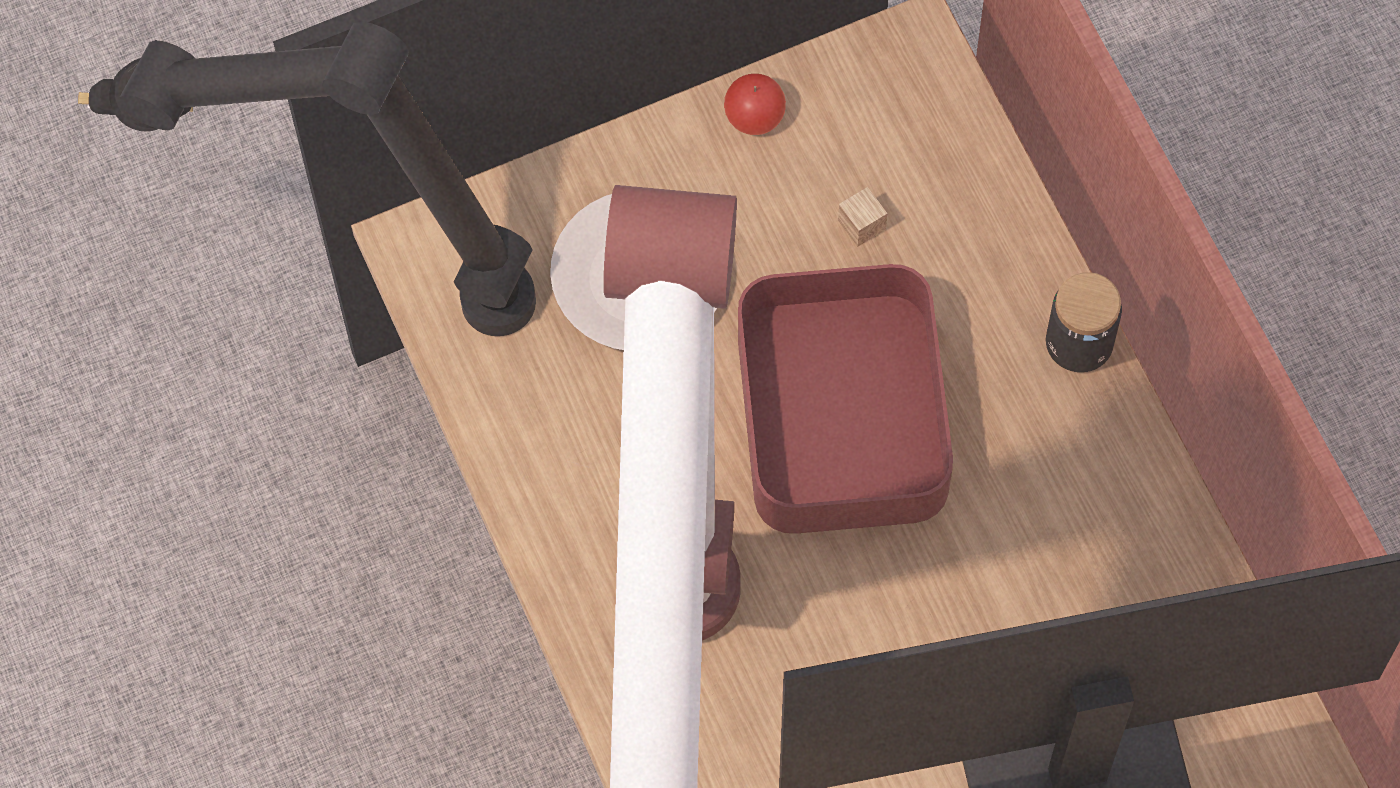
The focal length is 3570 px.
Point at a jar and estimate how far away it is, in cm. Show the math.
Pixel: (1084, 322)
Opposite edges: (1050, 315), (1117, 329)
Apparent size = √((1117 - 1050)² + (329 - 315)²) = 68 px
True size ≈ 7.1 cm
Distance = focal length · true size / apparent size = 3570 · 7.1 / 68 = 372.8 cm
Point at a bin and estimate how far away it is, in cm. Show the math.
Pixel: (844, 398)
Opposite edges: (831, 269), (858, 527)
Apparent size = √((858 - 831)² + (527 - 269)²) = 259 px
True size ≈ 27.9 cm
Distance = focal length · true size / apparent size = 3570 · 27.9 / 259 = 384.6 cm
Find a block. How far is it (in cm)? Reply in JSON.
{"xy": [862, 216], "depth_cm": 382.3}
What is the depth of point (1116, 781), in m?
3.615
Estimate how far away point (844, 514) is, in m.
3.690
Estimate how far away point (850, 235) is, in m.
3.855
